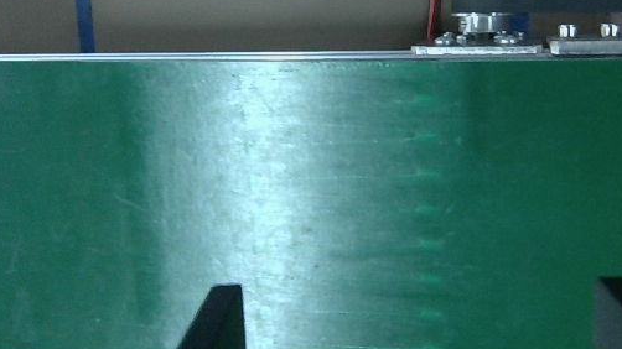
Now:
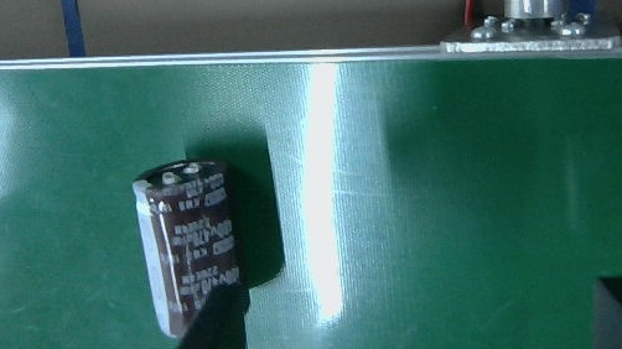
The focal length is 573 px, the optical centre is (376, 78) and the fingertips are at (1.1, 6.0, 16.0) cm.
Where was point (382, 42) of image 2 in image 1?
[364, 47]
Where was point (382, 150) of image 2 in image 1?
[362, 135]
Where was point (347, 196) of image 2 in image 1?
[332, 177]
